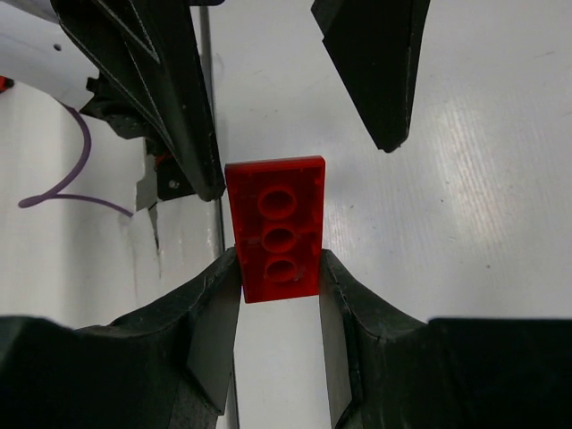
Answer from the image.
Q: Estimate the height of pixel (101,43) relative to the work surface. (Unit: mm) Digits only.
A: 304
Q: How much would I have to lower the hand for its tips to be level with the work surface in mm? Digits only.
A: 234
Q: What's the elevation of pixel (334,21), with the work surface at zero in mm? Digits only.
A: 249
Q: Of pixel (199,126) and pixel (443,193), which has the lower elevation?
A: pixel (443,193)
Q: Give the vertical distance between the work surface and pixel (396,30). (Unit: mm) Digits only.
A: 259
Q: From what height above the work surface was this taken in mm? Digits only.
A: 370
